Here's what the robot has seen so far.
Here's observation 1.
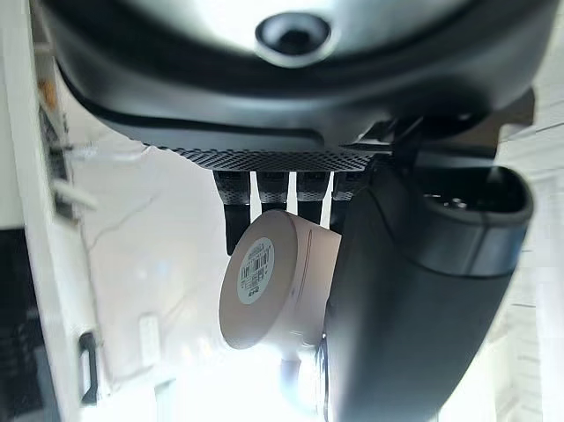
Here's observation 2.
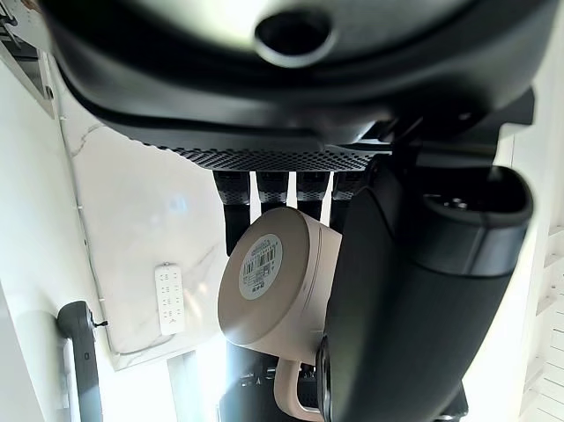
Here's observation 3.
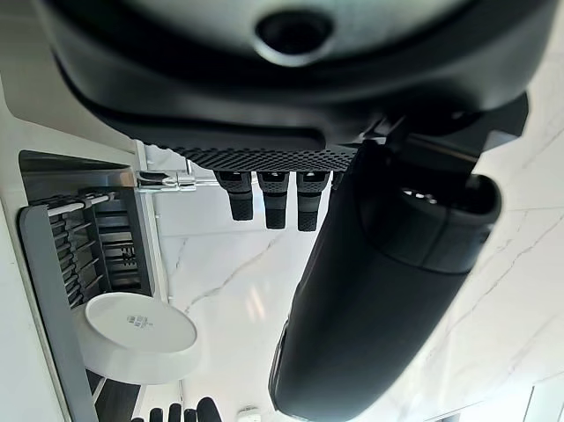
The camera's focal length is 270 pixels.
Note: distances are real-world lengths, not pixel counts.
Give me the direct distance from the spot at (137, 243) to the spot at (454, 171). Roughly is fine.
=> 21in
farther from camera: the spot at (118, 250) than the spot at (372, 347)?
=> Yes
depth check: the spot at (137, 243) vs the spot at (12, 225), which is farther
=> The spot at (137, 243)
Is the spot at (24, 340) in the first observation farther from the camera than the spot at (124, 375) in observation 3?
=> Yes
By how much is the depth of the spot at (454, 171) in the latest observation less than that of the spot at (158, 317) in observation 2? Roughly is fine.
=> 29in
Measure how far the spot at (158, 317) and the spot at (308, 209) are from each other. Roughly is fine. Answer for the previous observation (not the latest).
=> 32in
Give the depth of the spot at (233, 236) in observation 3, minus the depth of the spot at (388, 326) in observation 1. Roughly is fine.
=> 26in
